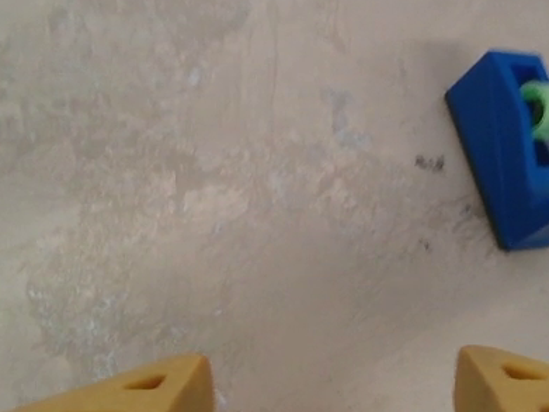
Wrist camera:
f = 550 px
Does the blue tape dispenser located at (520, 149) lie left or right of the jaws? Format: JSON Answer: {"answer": "right"}
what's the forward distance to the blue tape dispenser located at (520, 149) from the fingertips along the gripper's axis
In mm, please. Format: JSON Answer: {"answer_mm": 313}
